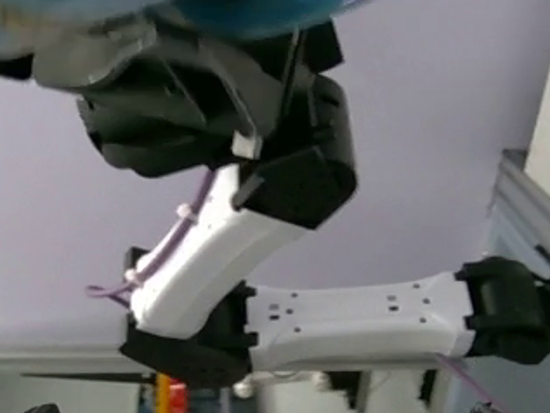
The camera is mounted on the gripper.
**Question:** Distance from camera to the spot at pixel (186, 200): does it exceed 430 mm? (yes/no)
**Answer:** yes

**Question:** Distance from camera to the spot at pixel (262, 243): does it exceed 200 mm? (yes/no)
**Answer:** yes

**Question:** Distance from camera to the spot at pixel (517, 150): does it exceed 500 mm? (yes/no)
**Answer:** yes

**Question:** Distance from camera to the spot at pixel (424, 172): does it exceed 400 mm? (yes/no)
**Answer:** yes

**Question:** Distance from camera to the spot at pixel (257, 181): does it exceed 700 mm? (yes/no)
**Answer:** no

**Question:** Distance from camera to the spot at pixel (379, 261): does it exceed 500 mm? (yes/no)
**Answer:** yes

